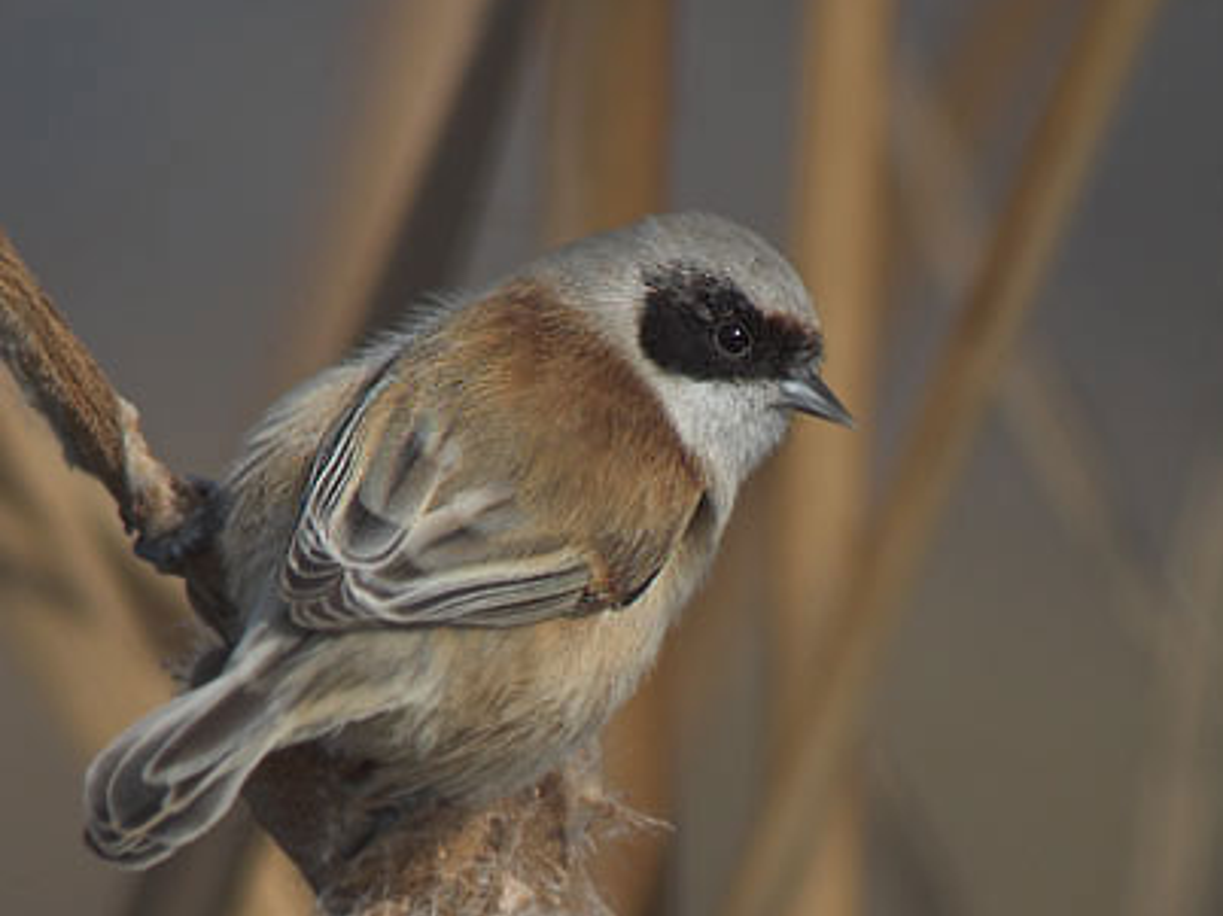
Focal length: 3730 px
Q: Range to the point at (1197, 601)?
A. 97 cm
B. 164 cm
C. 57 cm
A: C. 57 cm
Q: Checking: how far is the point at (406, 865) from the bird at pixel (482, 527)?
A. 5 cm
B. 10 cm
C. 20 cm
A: A. 5 cm
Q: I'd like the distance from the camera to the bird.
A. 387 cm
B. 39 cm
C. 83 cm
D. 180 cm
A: B. 39 cm
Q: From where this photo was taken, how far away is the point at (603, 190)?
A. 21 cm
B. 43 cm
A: B. 43 cm
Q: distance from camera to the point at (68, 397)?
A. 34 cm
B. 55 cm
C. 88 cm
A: A. 34 cm
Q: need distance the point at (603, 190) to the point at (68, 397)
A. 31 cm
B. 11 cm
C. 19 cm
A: B. 11 cm
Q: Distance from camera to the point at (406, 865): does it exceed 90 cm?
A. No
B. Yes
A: A. No
